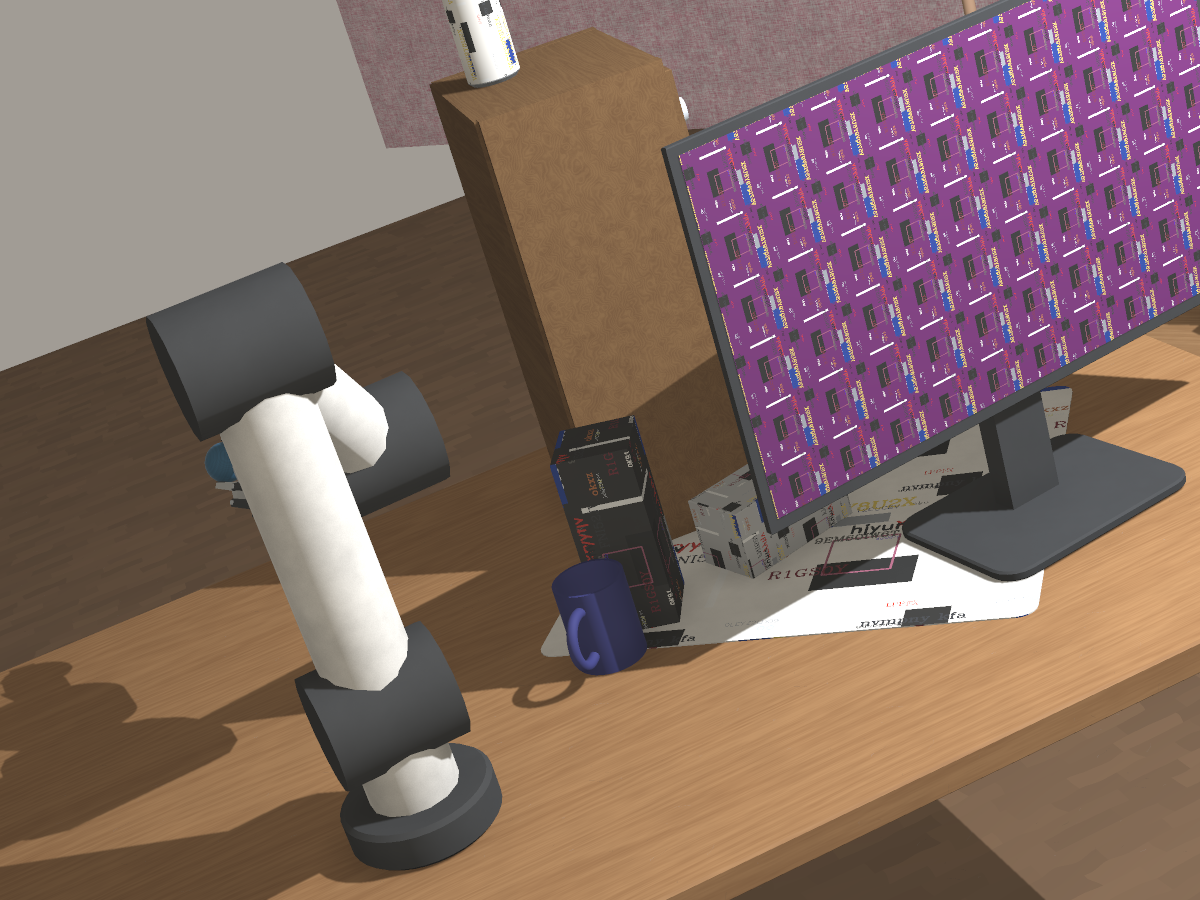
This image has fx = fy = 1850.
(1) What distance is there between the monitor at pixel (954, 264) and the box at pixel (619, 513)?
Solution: around 1.2ft
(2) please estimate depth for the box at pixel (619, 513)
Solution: around 5.4ft
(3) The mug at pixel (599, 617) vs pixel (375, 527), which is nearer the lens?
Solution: the mug at pixel (599, 617)
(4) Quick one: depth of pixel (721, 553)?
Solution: around 5.7ft
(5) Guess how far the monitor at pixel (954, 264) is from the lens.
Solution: around 5.2ft
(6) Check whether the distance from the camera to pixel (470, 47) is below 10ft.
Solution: yes
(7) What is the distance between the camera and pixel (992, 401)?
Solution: around 5.3ft
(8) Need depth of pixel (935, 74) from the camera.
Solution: around 5.0ft
